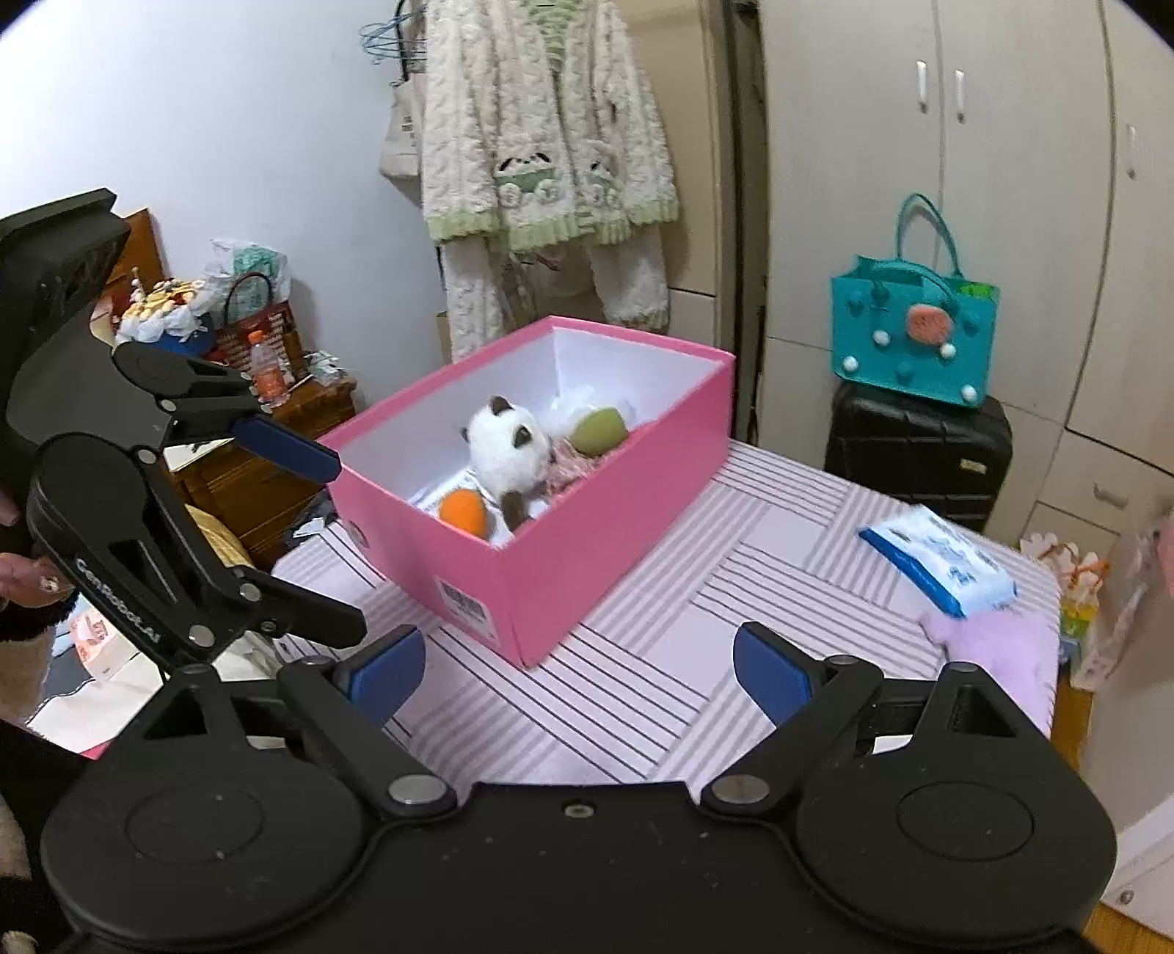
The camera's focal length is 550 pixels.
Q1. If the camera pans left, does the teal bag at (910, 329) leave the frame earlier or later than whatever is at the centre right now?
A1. Earlier.

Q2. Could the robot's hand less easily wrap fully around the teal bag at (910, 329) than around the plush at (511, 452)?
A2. Yes.

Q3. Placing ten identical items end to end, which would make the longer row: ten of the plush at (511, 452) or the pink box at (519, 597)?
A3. The pink box.

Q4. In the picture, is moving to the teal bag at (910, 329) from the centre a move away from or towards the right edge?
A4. Towards.

